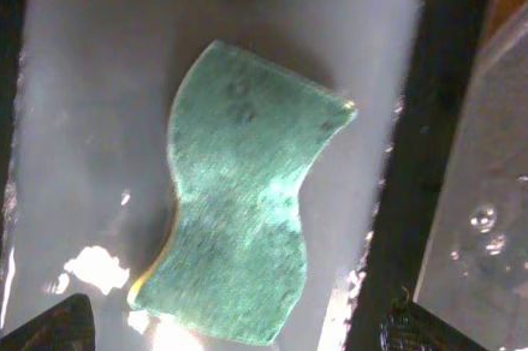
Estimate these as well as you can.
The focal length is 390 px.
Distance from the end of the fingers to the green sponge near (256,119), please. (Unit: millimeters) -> 81
